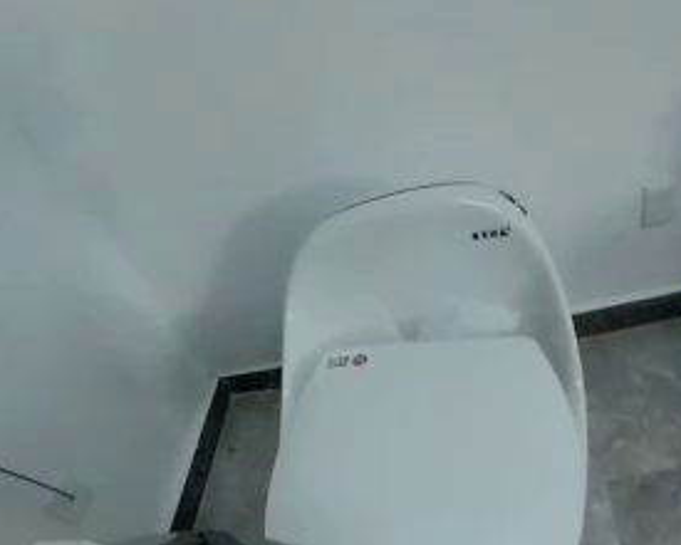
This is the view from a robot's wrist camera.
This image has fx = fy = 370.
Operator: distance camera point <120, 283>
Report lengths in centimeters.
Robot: Approximately 85.4 centimeters.
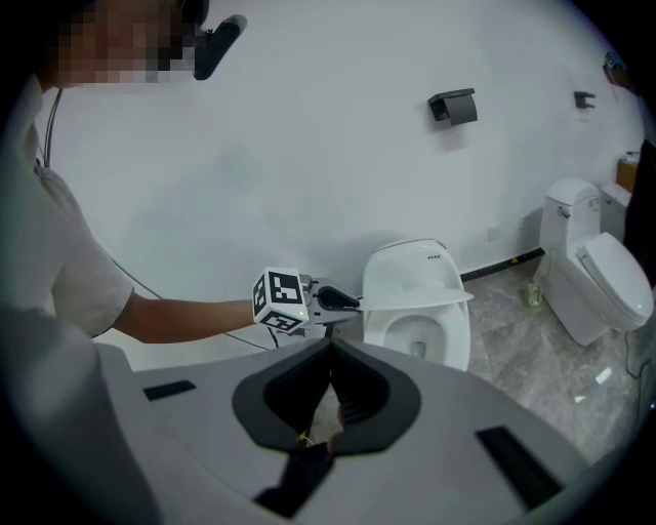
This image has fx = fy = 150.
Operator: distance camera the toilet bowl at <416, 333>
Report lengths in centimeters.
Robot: Approximately 47.6 centimeters.
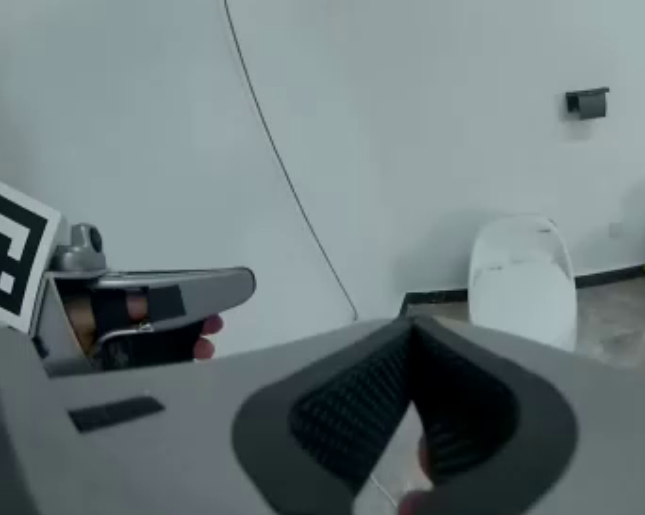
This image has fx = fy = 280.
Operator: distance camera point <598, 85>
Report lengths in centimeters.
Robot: Approximately 70.0 centimeters.
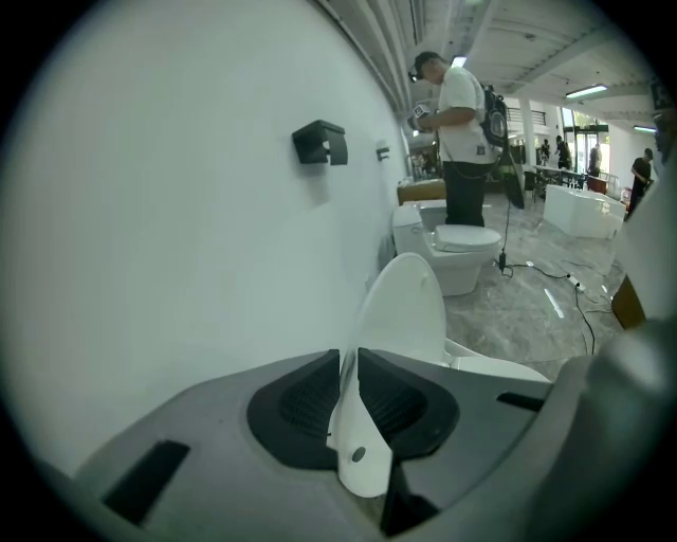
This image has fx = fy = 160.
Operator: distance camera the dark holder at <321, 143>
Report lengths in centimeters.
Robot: Approximately 38.9 centimeters.
